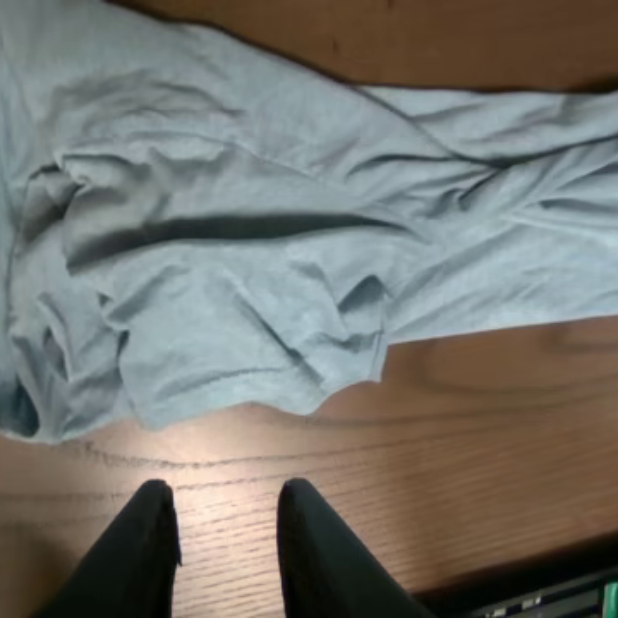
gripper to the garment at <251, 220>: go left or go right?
right
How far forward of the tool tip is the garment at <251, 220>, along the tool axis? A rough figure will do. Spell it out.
twenty-two centimetres
